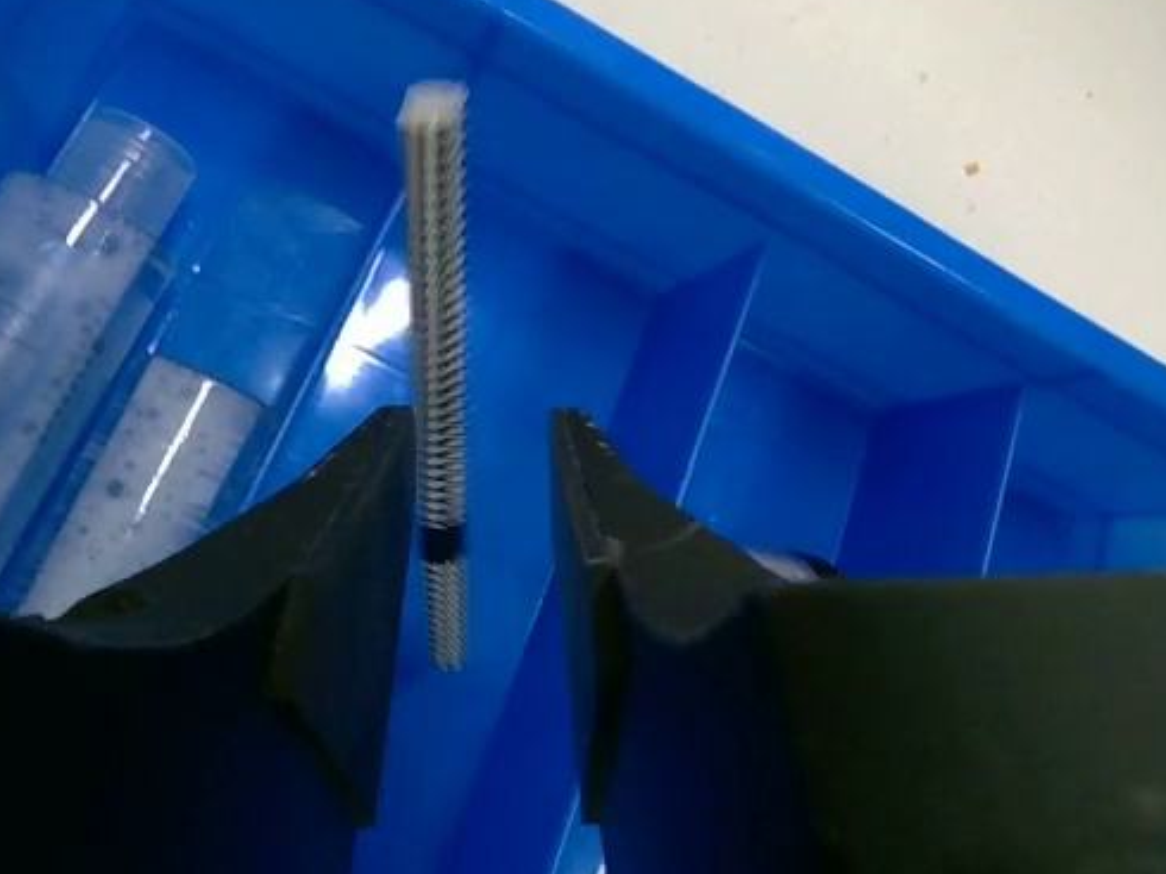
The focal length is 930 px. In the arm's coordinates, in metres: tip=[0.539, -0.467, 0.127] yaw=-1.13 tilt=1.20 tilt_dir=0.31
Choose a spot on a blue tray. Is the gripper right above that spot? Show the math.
Blue tray: pixel (834, 382)
Where the gripper would land: (371, 492)
Gap right in the picture ≈ 0.132 m
Gap up in the picture ≈ 0.034 m
Picture right, in the arm's axes = (cos(yaw), sin(yaw)) = (cos(-1.13), sin(-1.13)) = (0.427, -0.904)
Picture up, in the arm's axes = (-sin(yaw), cos(yaw)) = (0.904, 0.427)
Move = gap right × picture right + gap up × picture up = 0.132 × (0.427, -0.904) + 0.034 × (0.904, 0.427) = (0.087, -0.105) m
Goal = tip + move = (0.539, -0.467) + (0.087, -0.105) = (0.626, -0.572) m
Distance to move = √(0.087² + (-0.105)²) = 0.136 m
Lined up (within 0.02 m)? 0.136 ≥ 0.02, so no
